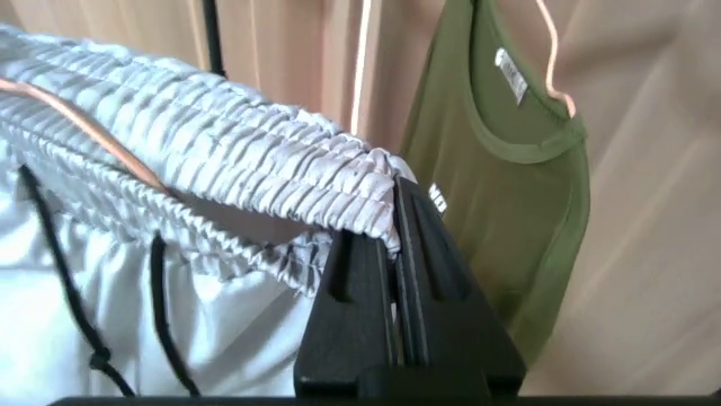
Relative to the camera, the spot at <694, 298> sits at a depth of 55.8 cm.
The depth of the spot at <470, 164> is 34.4 cm.
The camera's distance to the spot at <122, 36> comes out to 76.4 cm.
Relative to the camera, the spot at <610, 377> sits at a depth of 71.7 cm.
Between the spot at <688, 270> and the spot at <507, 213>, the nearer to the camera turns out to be the spot at <507, 213>.
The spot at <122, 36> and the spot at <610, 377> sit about 122.3 cm from each other.
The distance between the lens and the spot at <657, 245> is 53.6 cm.
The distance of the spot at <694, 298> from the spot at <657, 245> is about 11.7 cm.
